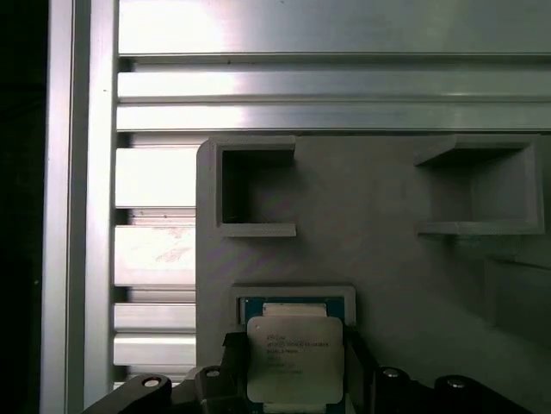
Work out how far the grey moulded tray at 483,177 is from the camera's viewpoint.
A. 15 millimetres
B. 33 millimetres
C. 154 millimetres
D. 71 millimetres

C.

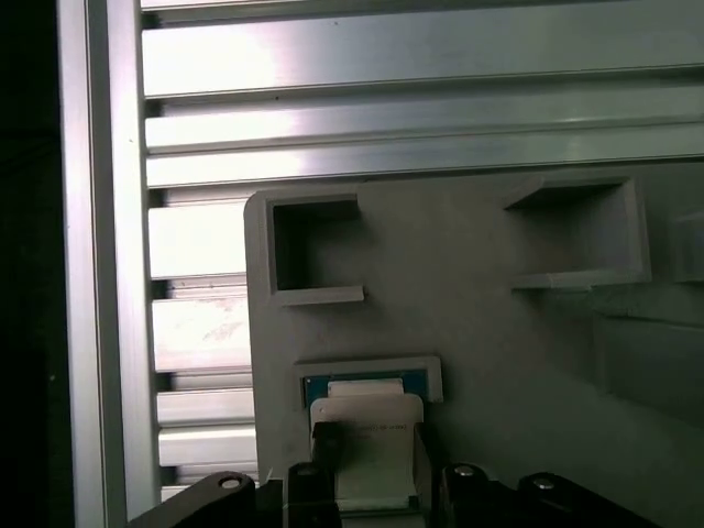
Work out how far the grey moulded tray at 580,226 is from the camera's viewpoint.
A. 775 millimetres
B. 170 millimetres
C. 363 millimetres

B.

